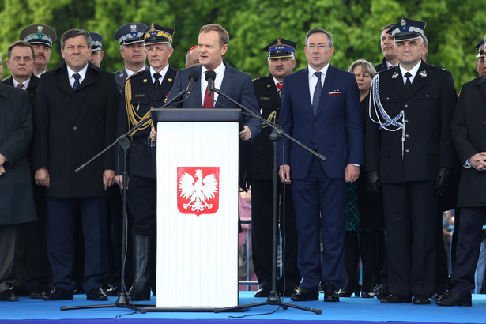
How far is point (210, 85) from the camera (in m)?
13.234
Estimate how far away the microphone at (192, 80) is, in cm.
1307.0
